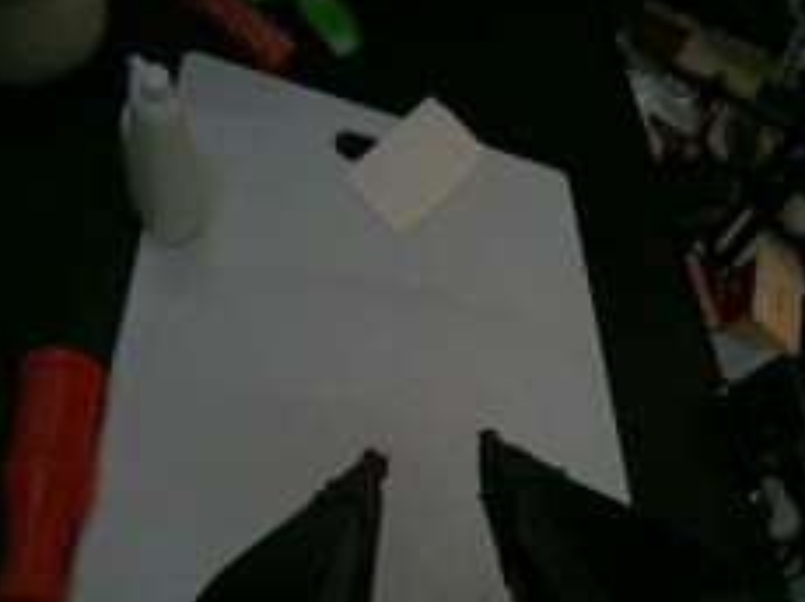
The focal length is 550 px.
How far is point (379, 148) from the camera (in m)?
0.34
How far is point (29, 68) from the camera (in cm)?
25.8
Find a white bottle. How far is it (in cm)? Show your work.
Position in the image: (159, 159)
Endpoints: (125, 157), (190, 141)
Size in pixels = √((190 − 125)² + (157 − 141)²) = 67 px
True size ≈ 2.8 cm
Depth = focal length × true size / size in pixels = 550 × 2.8 / 67 = 23.0 cm
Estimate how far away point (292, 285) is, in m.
0.28
